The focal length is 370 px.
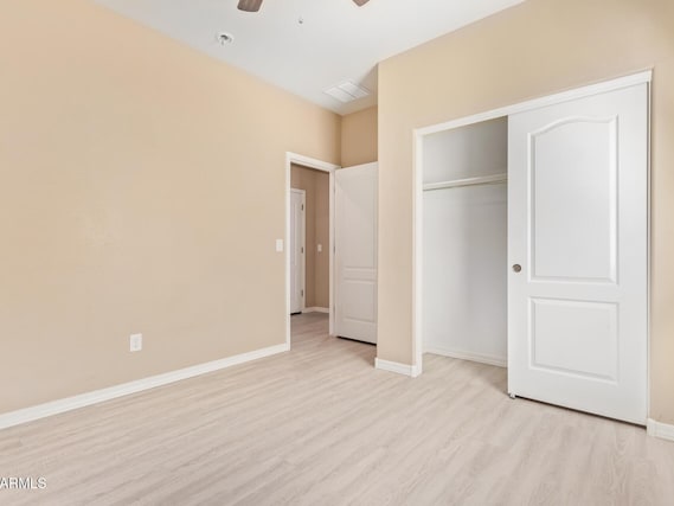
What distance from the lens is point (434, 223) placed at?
3852 mm

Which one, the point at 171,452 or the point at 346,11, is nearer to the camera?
the point at 171,452

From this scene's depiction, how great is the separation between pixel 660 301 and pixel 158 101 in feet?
12.5

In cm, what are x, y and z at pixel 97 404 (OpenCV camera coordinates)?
(-170, 108, 263)

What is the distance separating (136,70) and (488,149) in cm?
312

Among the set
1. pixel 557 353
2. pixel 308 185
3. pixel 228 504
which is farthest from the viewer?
pixel 308 185

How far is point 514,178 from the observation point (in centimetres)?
267

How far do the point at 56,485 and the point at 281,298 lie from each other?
2.47m

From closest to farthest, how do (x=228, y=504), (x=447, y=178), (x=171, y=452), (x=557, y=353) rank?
(x=228, y=504) → (x=171, y=452) → (x=557, y=353) → (x=447, y=178)

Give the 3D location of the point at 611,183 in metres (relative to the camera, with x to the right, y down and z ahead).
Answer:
(1.73, -0.44, 2.30)

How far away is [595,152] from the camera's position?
7.72ft

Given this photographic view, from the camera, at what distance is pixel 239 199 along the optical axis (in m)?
3.63

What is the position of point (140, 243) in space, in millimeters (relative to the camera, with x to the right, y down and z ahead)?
(-1561, -75, 2944)

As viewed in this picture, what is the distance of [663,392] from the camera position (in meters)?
2.12

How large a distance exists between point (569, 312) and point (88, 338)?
3.37 metres

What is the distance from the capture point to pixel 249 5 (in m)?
2.25

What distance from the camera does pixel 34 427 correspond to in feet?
7.54

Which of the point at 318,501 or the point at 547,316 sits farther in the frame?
the point at 547,316

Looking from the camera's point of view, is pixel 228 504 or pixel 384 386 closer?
pixel 228 504

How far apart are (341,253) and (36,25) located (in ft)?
10.9

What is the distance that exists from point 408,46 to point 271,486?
3383mm

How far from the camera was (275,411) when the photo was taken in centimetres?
249

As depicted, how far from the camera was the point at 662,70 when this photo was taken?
2117mm
